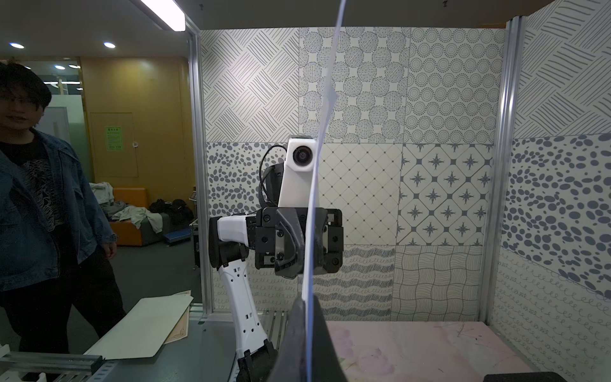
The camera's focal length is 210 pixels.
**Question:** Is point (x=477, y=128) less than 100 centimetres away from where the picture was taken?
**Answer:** yes

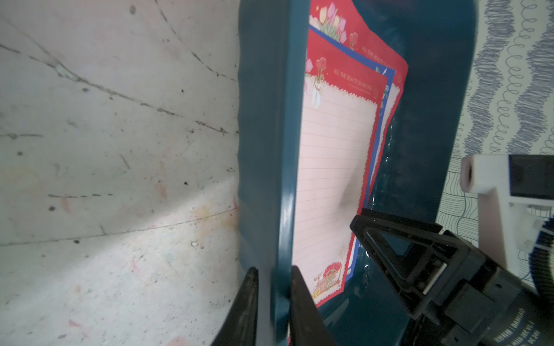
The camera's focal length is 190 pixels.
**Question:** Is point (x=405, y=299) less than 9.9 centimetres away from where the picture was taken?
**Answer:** no

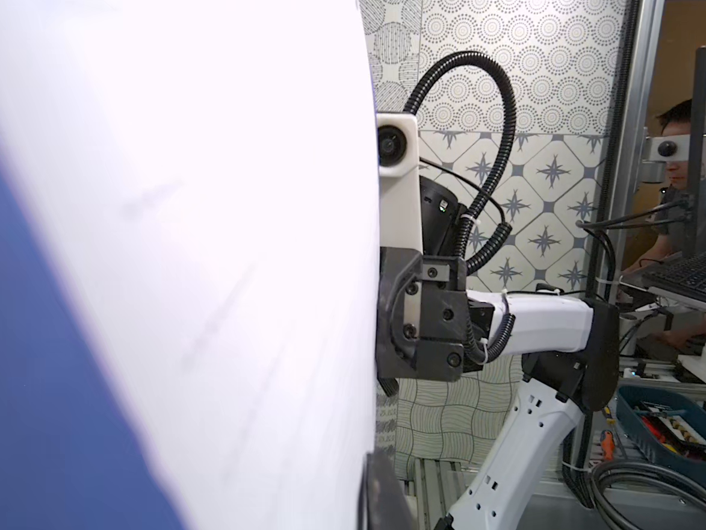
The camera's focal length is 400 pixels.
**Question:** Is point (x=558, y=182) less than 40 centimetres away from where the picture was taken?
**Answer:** no

